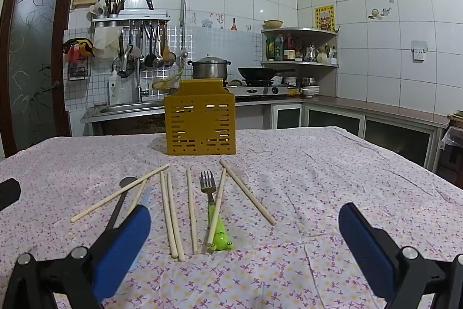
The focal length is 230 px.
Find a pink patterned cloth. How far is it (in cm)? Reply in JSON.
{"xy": [286, 303], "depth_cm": 14.0}
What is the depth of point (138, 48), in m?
1.406
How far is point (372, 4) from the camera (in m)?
1.533
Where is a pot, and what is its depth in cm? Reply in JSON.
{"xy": [210, 67], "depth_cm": 145.1}
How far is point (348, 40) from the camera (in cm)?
184.7
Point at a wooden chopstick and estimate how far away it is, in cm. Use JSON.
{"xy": [223, 179], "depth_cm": 36.3}
